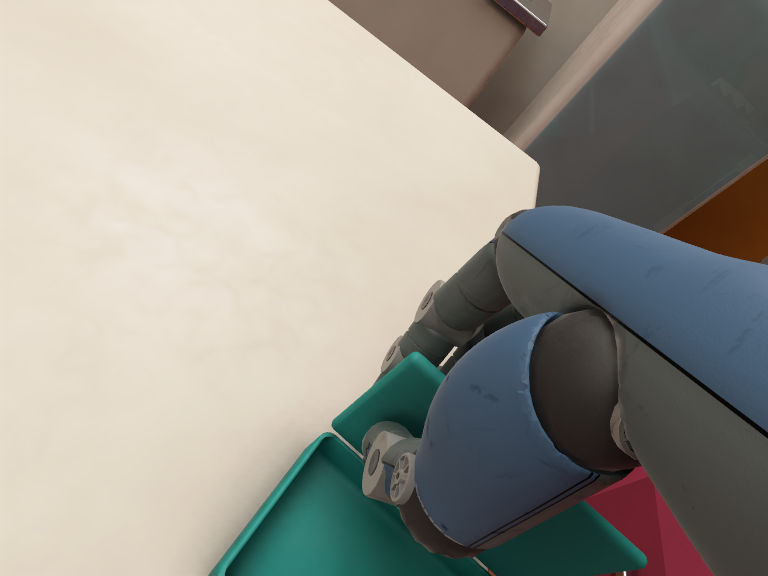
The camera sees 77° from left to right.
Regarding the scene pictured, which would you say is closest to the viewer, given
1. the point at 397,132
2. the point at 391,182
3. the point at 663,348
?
the point at 663,348

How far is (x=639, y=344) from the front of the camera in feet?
0.316

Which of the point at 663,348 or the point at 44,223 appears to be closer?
the point at 663,348

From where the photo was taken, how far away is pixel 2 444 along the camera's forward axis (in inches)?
9.14

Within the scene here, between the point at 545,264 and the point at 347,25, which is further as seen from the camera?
the point at 347,25

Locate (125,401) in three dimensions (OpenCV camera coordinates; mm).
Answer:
(-145, 64, 271)

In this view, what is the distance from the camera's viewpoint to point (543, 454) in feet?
0.370

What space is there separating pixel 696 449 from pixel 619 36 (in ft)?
6.894

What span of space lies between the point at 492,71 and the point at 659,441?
2189 millimetres

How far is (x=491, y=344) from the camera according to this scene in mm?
128

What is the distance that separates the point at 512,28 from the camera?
189.4 centimetres

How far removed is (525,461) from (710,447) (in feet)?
0.154

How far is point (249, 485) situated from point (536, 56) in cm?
267.1

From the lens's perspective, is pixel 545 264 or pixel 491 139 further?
pixel 491 139

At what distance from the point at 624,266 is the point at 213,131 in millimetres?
411

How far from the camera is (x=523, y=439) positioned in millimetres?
114

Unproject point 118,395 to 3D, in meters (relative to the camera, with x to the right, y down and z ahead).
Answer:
(-0.149, 0.060, 0.271)

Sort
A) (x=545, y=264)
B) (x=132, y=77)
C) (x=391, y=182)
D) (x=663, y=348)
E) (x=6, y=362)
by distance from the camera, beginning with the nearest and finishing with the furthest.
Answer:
1. (x=663, y=348)
2. (x=545, y=264)
3. (x=6, y=362)
4. (x=132, y=77)
5. (x=391, y=182)

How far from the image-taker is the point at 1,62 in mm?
362

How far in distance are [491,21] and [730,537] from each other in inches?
85.03

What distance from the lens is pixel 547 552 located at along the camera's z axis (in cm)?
25.4

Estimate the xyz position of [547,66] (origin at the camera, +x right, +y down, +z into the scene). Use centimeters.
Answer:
(83.7, -113.4, 246.7)

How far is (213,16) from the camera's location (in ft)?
1.808
